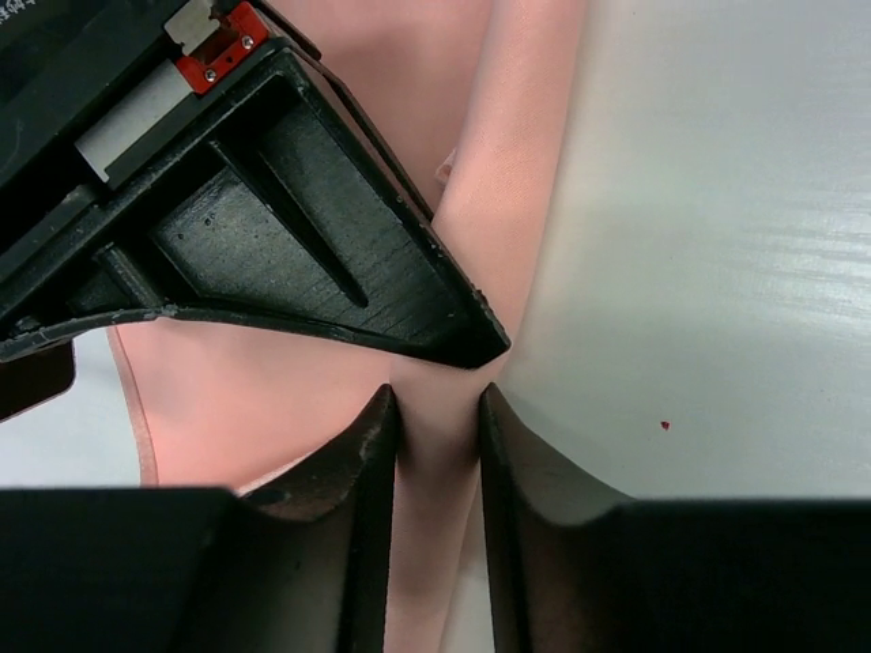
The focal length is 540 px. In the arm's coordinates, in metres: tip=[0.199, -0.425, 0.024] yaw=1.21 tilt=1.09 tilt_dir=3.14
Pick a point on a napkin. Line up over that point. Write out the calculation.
Napkin: pixel (505, 163)
Where the gripper would land: (437, 395)
Error right in the image ≈ 0.025 m
Error up in the image ≈ 0.060 m
Image right, in the arm's axes = (cos(yaw), sin(yaw)) = (cos(1.21), sin(1.21)) = (0.353, 0.936)
Image up, in the arm's axes = (-sin(yaw), cos(yaw)) = (-0.936, 0.353)
Move = error right × image right + error up × image up = 0.025 × (0.353, 0.936) + 0.060 × (-0.936, 0.353) = (-0.047, 0.045) m
Target = tip + move = (0.199, -0.425) + (-0.047, 0.045) = (0.152, -0.380) m
Distance to move = √((-0.047)² + 0.045²) = 0.065 m
Lined up already (within 0.02 m)? 0.065 ≥ 0.02, so no
